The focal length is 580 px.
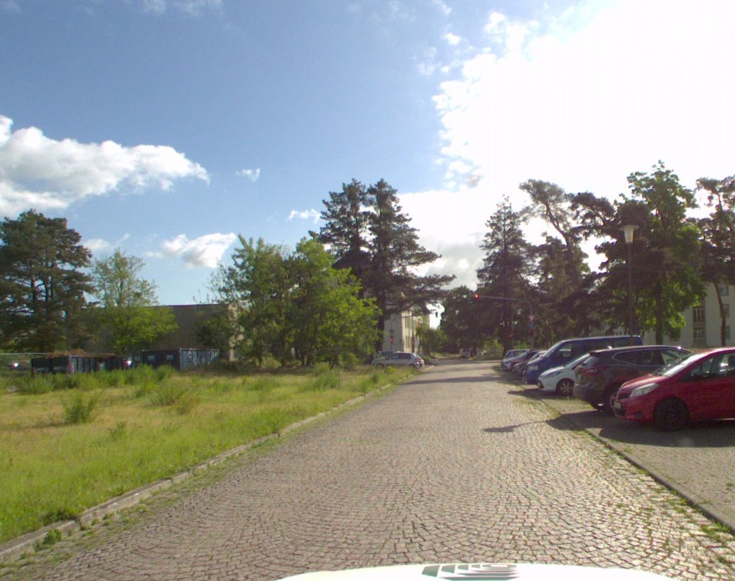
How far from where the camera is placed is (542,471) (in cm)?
674

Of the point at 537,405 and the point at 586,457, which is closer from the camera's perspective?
the point at 586,457

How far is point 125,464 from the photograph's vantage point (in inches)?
311

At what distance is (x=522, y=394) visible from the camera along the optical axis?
1968 cm

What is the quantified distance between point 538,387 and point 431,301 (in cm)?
4054

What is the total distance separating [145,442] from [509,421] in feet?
22.3

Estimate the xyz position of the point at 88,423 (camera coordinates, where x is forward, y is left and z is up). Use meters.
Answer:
(14.83, 6.44, -3.19)

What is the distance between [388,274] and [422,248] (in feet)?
25.8

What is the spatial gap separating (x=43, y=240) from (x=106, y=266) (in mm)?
7162

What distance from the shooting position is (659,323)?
53240 millimetres

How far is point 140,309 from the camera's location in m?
72.4

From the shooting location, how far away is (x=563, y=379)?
18766mm

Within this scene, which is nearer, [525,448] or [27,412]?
[525,448]

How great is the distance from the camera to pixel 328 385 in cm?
2143

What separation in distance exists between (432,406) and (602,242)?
3274 cm

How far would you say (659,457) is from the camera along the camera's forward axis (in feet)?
24.2

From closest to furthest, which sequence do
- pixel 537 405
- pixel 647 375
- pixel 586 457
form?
pixel 586 457 < pixel 647 375 < pixel 537 405

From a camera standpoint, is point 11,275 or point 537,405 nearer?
point 537,405

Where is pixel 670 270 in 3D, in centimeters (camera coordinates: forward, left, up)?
(4401, -2481, 165)

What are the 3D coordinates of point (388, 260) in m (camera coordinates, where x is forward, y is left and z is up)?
(61.67, -2.70, 3.02)

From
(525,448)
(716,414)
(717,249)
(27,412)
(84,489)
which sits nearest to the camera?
(84,489)

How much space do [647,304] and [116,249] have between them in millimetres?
65286

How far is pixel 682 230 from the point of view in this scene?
5241cm
